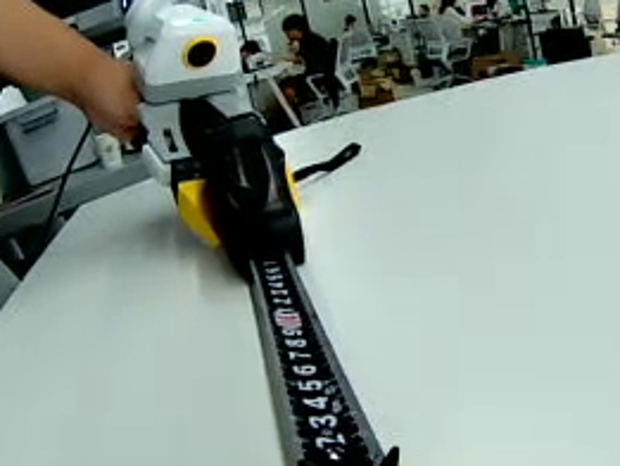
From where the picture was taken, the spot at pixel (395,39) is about 531 centimeters away.
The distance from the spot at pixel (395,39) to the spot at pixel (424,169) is 544 centimeters.
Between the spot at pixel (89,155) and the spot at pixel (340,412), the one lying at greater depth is the spot at pixel (89,155).
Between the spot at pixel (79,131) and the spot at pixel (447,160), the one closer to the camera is the spot at pixel (447,160).
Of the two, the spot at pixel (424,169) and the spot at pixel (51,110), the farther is the spot at pixel (51,110).
